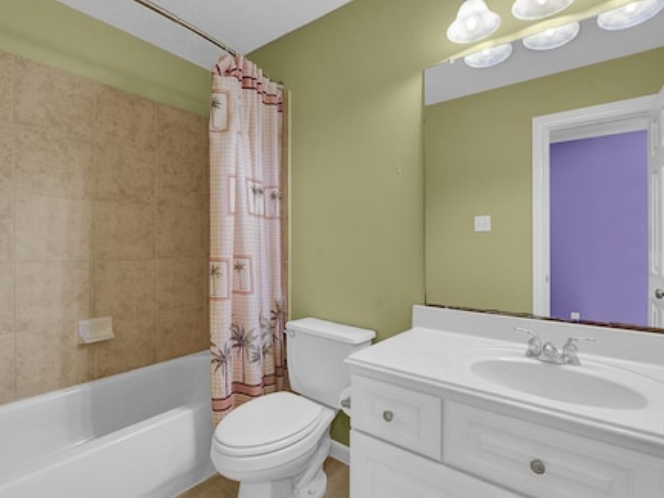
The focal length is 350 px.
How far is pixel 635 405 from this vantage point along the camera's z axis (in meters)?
0.92

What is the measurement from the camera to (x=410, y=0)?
5.15 feet

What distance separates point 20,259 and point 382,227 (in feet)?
5.54

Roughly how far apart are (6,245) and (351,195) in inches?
63.0

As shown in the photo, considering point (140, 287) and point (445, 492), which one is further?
point (140, 287)

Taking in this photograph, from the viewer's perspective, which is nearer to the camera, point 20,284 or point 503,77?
point 503,77

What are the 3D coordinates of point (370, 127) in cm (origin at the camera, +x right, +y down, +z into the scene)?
(20, -61, 173)

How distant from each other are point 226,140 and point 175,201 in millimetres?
700

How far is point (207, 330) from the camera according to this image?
94.1 inches

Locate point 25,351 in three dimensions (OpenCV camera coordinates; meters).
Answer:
(-1.41, 0.47, 1.68)

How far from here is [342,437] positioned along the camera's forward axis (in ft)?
6.35

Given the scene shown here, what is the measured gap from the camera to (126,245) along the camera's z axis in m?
2.01

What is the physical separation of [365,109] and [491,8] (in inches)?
25.8

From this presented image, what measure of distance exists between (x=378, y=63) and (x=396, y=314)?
48.2 inches

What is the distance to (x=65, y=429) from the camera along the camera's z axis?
1.75m

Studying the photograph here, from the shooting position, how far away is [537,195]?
4.07ft

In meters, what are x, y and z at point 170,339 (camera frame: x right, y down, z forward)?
(-0.98, 0.55, 2.20)

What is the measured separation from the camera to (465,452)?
93 cm

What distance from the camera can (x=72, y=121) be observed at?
1810mm

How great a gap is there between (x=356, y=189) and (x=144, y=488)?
5.30 ft

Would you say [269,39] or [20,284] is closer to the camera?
[20,284]

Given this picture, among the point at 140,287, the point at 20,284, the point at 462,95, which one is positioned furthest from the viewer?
the point at 140,287

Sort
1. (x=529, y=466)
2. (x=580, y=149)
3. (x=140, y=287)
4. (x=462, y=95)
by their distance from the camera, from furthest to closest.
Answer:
(x=140, y=287) > (x=462, y=95) > (x=580, y=149) > (x=529, y=466)
